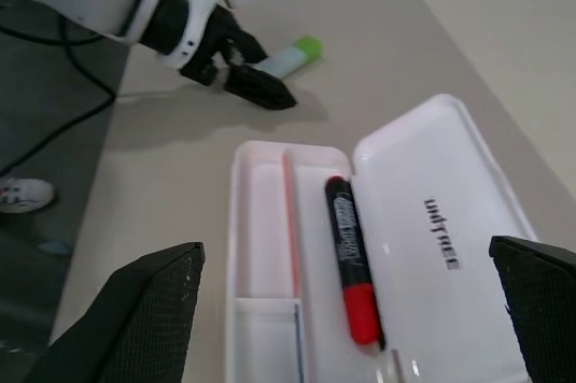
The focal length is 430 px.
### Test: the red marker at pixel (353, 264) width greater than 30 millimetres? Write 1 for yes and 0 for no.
0

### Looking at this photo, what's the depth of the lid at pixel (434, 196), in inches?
approximately 11 inches

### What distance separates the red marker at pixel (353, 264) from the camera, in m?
approximately 0.26 metres

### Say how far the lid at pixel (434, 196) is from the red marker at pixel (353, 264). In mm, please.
approximately 67 millimetres

